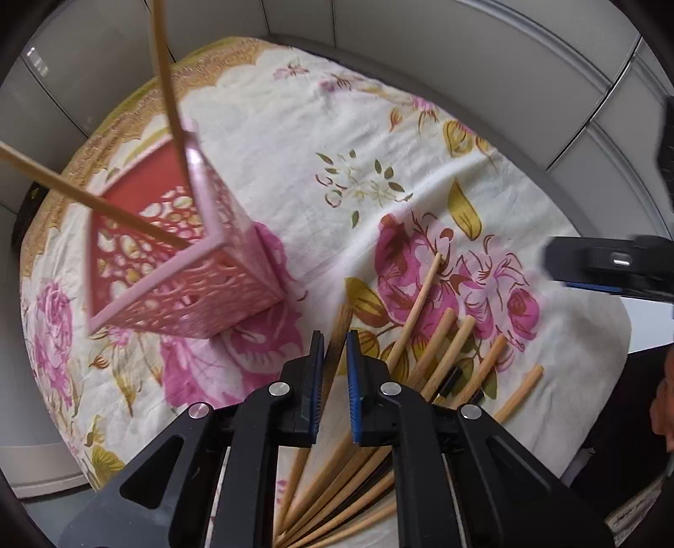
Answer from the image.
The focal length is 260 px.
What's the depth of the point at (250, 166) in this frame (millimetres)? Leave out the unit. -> 204
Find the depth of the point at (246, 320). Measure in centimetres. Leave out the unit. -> 16.8
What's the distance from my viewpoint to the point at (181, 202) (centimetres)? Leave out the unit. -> 12.8
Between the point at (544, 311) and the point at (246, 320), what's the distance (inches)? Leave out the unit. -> 8.8
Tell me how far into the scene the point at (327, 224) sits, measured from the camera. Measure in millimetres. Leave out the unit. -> 184
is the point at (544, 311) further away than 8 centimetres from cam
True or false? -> True
